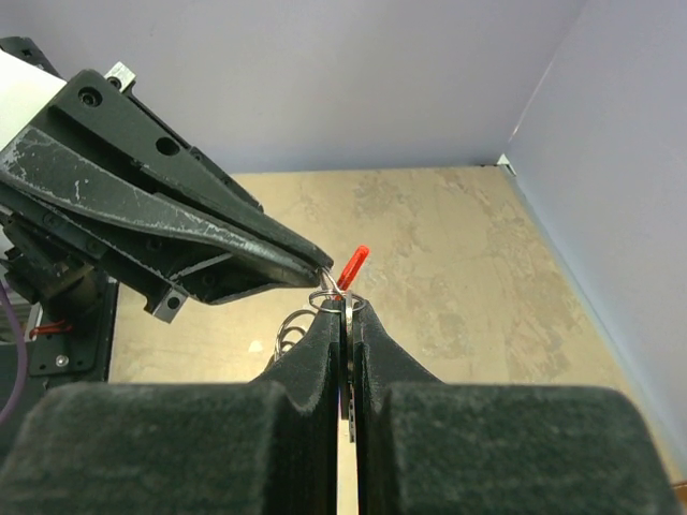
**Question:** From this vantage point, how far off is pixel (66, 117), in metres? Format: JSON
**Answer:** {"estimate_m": 0.160}

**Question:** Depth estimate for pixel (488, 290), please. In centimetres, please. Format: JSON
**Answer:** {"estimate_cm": 67.9}

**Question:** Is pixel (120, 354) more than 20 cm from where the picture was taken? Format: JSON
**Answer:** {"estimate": true}

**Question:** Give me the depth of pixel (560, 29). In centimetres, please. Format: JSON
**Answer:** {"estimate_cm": 70.9}

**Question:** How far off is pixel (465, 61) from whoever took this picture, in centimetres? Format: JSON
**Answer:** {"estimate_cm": 72.0}

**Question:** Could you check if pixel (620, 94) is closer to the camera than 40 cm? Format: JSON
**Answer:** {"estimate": false}

